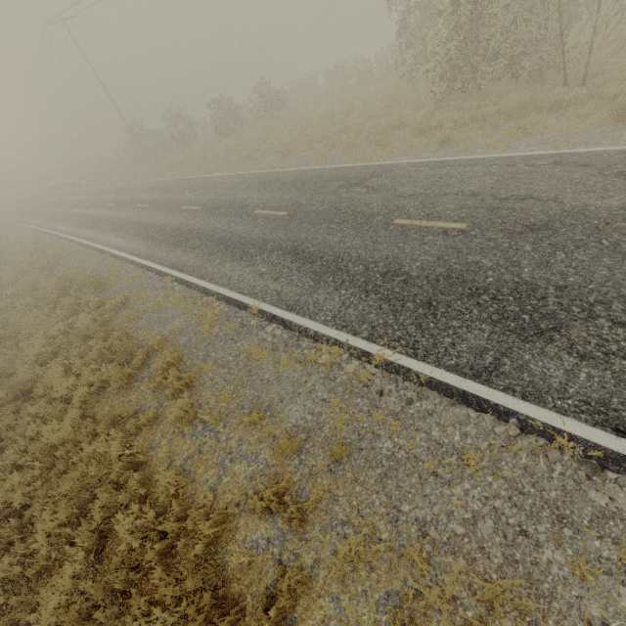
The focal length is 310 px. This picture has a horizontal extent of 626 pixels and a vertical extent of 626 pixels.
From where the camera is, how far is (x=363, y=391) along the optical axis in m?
5.18

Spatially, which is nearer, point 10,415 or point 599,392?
point 599,392

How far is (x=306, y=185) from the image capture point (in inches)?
469

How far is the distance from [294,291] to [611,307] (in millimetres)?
5576

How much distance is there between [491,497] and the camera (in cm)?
364

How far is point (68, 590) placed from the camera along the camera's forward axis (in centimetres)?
426

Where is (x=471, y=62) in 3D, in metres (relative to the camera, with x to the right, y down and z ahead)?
(5.57, -8.80, 10.98)

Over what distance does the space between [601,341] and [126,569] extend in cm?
732

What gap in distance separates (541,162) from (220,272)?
29.3ft

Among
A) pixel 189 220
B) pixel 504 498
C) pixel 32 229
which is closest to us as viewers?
pixel 504 498

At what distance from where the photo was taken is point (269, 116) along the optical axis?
24.1 meters

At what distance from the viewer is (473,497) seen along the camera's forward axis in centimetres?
370

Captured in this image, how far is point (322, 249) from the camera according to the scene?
8219mm

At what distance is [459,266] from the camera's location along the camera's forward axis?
19.9ft

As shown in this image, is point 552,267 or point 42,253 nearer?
point 552,267

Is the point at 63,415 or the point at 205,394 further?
the point at 63,415

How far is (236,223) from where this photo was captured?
11.5 meters

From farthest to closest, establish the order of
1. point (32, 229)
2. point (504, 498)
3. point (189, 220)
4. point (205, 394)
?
point (32, 229), point (189, 220), point (205, 394), point (504, 498)

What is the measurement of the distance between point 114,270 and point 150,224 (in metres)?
3.47

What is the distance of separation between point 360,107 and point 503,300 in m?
16.7

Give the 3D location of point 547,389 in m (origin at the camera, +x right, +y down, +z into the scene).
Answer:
(3.05, 1.00, 4.07)

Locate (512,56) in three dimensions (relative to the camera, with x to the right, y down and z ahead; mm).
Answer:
(6469, -8344, 10172)
